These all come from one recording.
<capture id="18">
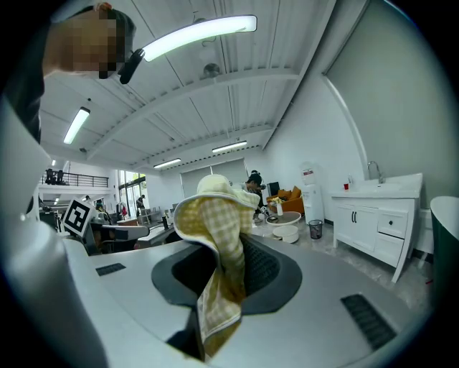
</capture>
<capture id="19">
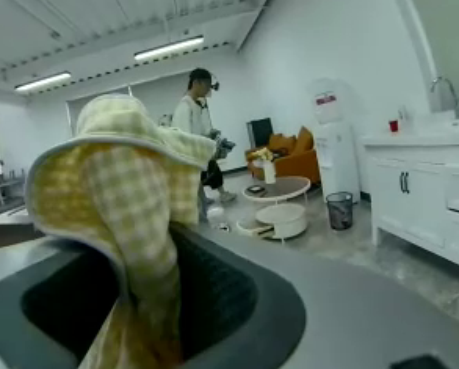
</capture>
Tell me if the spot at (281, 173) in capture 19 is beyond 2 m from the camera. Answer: Yes
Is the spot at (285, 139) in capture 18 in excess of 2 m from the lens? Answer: Yes
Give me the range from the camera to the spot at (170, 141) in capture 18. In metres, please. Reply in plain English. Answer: The distance from the camera to the spot at (170, 141) in capture 18 is 2.91 m.
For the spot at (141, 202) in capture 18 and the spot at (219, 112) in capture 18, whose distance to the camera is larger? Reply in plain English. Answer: For the spot at (141, 202) in capture 18 versus the spot at (219, 112) in capture 18, the deeper object is the spot at (141, 202) in capture 18.
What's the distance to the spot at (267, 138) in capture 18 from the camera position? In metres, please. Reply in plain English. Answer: Along the camera's viewing axis, the spot at (267, 138) in capture 18 is 3.89 m out.
